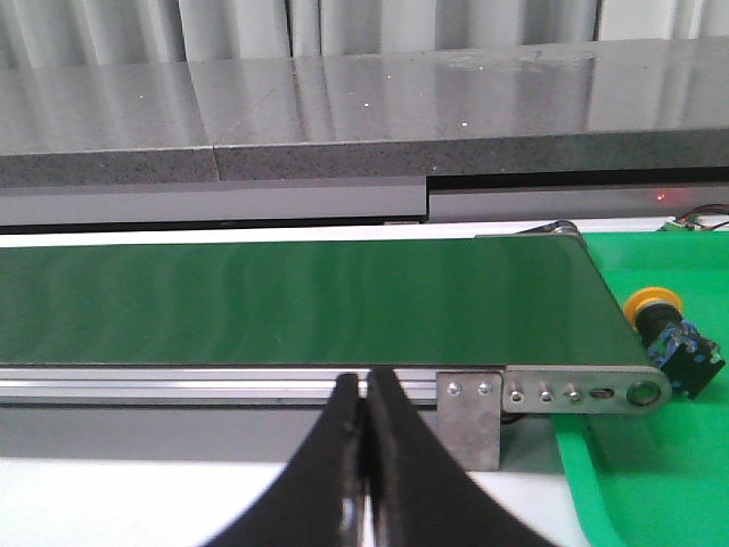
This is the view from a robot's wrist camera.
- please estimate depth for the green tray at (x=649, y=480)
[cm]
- approx. 30.2 centimetres
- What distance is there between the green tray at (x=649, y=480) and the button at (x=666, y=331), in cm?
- approx. 10.0 centimetres
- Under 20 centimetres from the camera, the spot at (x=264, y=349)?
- no
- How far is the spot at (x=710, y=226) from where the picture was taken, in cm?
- approx. 56.3 centimetres
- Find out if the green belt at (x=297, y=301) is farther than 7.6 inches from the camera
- yes
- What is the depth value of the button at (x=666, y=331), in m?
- approx. 0.358 metres
